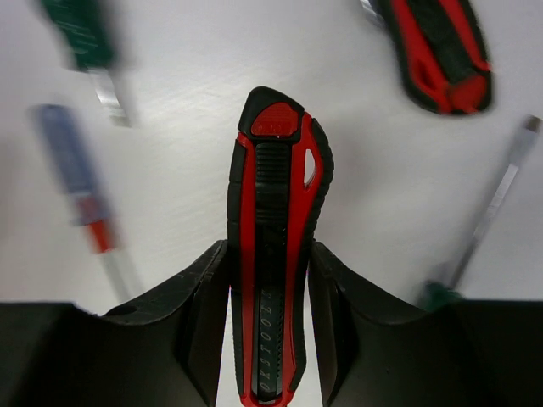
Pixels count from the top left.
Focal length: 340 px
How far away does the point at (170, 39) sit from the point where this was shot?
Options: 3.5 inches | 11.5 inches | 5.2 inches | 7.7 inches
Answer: 7.7 inches
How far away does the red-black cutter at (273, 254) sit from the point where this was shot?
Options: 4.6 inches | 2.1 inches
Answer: 4.6 inches
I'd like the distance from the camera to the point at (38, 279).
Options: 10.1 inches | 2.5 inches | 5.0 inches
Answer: 10.1 inches
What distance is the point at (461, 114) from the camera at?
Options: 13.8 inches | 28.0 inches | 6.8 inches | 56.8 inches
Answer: 6.8 inches
